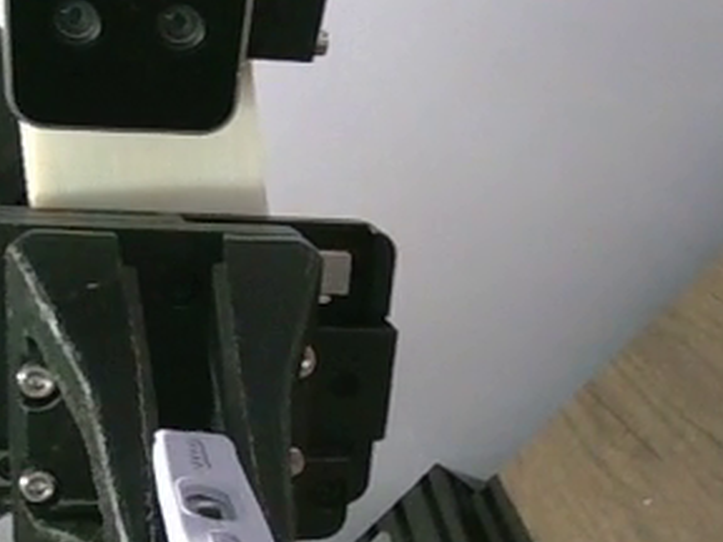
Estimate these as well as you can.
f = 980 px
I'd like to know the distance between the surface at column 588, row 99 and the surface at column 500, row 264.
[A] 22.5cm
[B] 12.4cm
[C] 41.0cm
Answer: B
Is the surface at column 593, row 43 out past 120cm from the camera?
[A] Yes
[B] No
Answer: B
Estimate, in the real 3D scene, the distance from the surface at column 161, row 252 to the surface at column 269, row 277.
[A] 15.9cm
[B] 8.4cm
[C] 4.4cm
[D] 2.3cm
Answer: D
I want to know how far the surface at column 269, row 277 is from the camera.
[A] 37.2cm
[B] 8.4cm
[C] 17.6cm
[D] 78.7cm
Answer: C
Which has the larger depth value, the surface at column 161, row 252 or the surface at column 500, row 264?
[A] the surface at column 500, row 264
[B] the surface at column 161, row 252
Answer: A
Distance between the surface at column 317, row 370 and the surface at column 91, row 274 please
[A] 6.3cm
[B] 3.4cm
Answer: A
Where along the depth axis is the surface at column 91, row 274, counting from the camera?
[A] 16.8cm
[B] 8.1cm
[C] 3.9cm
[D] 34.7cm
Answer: A
